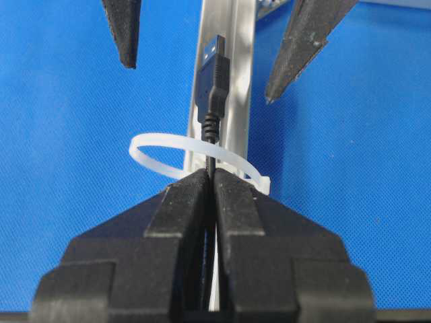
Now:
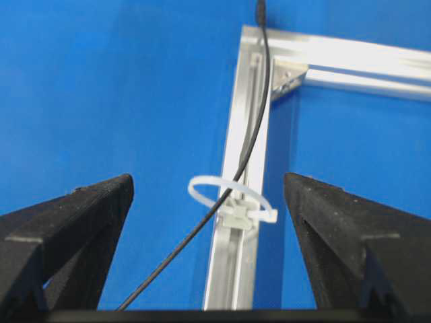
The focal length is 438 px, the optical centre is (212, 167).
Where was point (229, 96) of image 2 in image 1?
[199, 16]
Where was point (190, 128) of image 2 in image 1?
[144, 62]
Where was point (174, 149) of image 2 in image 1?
[123, 94]
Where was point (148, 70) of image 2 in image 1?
out of view
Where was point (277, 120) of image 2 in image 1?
[265, 46]
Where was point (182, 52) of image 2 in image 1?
out of view
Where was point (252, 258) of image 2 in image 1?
hidden
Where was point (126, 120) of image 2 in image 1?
[55, 56]
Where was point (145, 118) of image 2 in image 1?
[82, 51]
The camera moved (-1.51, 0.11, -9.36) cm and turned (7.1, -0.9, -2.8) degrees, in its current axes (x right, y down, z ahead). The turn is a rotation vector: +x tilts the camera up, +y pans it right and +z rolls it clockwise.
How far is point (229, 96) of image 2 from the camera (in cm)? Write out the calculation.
Match in image 1: (199, 16)
Lens distortion: small
With the camera's turn undone = (199, 16) rotated by (-7.1, 0.9, 2.8) degrees = (212, 74)
Parallax in y = 74 - 96 = -22 px
Pixels from centre = 74 - 167 = -93 px
Depth = (focal length * move down - pixels from centre * move ahead) / parallax = (438 * 0.11 - (-93) * (-9.36)) / (-22) = (48.18 - 870.48) / (-22) = -822.3 / (-22) = 37.4 cm
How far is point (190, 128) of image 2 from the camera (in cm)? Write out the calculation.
Match in image 1: (144, 62)
Lens distortion: small
With the camera's turn undone = (144, 62) rotated by (-7.1, 0.9, 2.8) degrees = (156, 115)
Parallax in x = 156 - 190 = -34 px
Pixels from centre = 156 - 212 = -56 px
Depth = (focal length * move right - pixels from centre * move ahead) / parallax = (438 * (-1.51) - (-56) * (-9.36)) / (-34) = (-661.38 - 524.16) / (-34) = -1185.54 / (-34) = 34.9 cm
